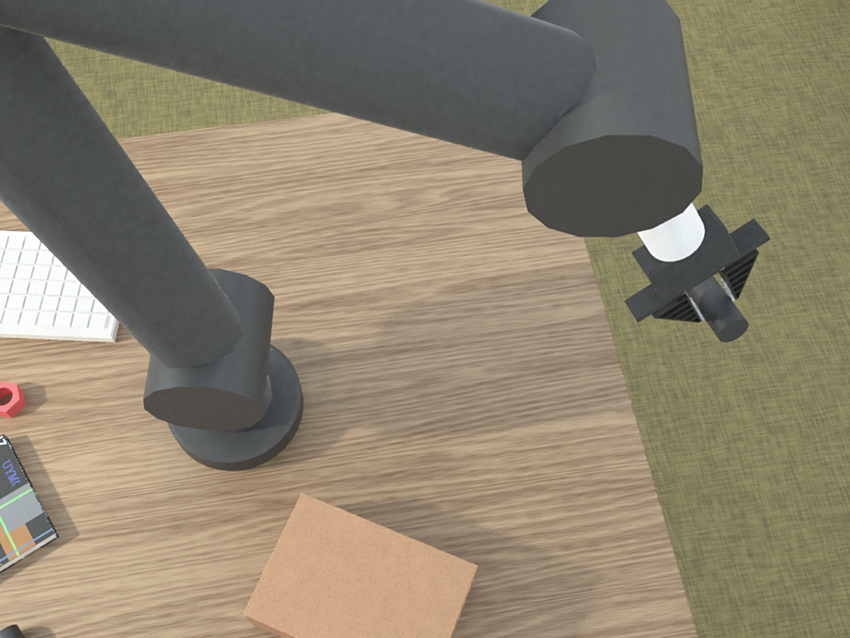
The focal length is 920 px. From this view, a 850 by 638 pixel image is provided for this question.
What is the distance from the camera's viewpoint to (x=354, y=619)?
82.0cm

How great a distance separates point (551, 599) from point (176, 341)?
0.435m

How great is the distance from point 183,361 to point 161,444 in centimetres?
22.0

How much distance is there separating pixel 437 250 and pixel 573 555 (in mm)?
375

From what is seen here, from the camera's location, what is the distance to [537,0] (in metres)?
2.283

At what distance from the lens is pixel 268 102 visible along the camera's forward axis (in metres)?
2.127

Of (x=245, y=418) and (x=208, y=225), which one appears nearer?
(x=245, y=418)

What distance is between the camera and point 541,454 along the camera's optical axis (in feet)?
3.128

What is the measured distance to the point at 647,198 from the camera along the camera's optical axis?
0.556 metres

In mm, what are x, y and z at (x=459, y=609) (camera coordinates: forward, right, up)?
(824, 31, -261)

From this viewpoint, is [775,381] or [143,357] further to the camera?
[775,381]

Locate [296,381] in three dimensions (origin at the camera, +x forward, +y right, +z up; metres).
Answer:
(0.952, -0.133, -0.064)

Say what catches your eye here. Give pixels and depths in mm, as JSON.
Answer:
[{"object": "cylinder", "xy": [719, 310], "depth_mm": 743}]

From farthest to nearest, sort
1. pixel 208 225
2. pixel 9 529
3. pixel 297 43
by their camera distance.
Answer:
pixel 208 225 > pixel 9 529 > pixel 297 43

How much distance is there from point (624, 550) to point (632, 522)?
31 millimetres

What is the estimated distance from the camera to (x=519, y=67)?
0.505 meters

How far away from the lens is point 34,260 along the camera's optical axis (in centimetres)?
103.4

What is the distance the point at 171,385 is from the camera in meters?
0.776
